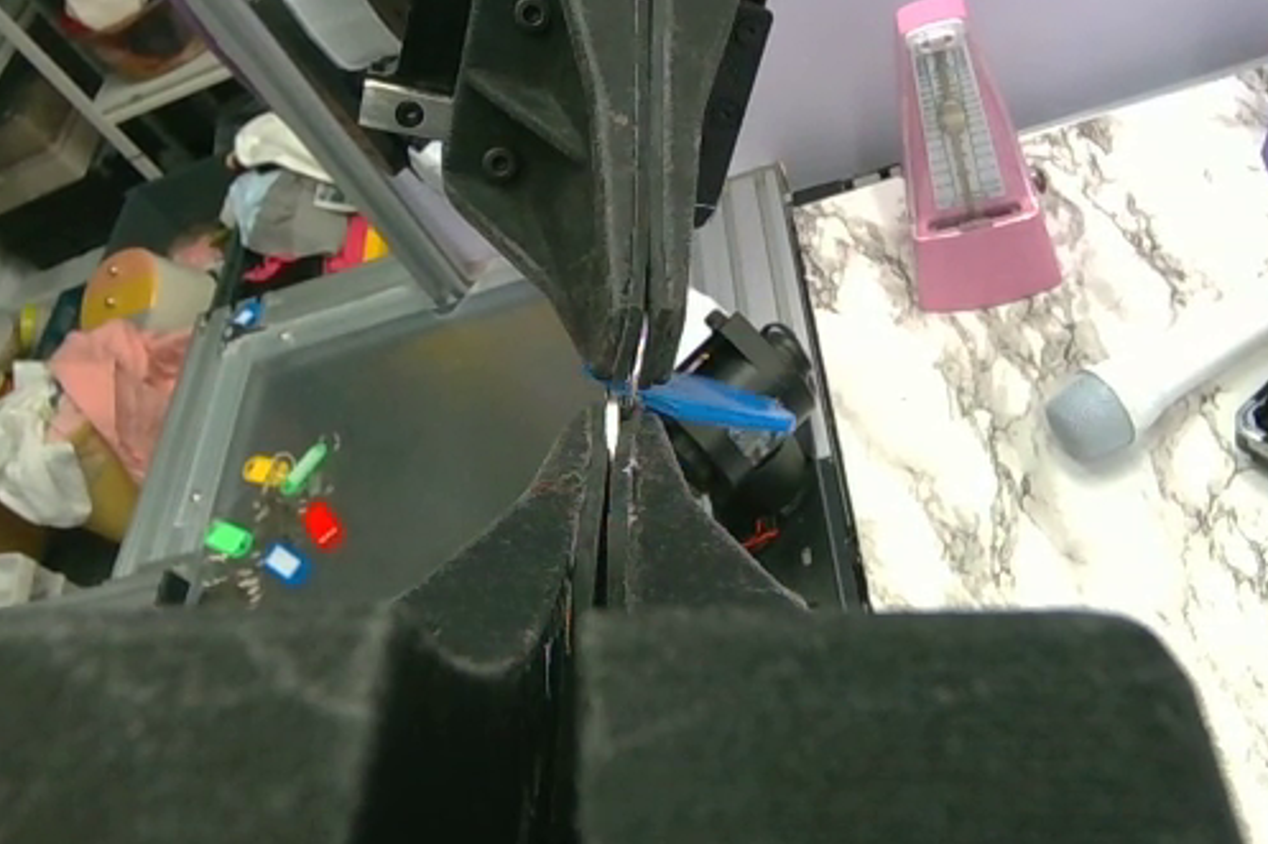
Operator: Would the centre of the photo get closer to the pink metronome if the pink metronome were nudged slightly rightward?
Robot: No.
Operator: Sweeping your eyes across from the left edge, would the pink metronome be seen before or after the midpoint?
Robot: After.
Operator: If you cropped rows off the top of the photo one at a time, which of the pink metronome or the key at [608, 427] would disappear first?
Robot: The pink metronome.
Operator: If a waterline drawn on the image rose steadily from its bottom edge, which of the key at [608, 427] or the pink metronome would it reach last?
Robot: The pink metronome.
